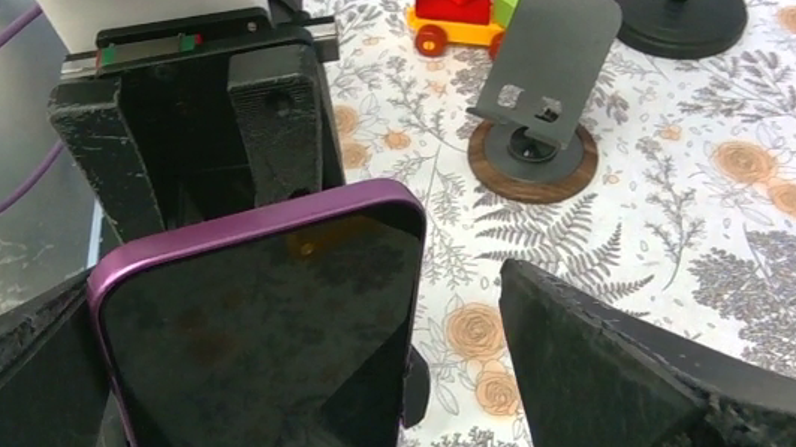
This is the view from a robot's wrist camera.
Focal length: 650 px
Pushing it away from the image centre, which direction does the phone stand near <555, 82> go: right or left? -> right
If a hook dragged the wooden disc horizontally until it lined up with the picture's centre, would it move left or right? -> left
